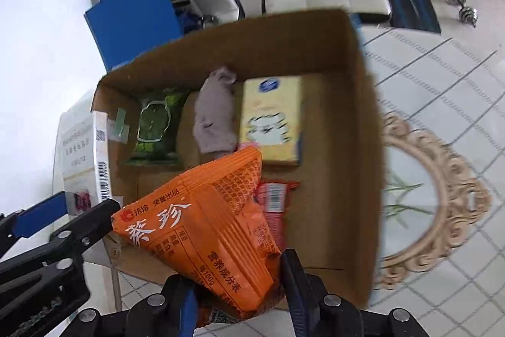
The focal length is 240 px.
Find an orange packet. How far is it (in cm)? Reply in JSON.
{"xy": [201, 223], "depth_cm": 8.7}
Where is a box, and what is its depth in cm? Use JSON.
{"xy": [335, 209], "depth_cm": 24.9}
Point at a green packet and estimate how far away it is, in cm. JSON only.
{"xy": [160, 106], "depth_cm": 29.3}
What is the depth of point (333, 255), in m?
0.247
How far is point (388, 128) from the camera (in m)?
0.234
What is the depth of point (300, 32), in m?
0.190
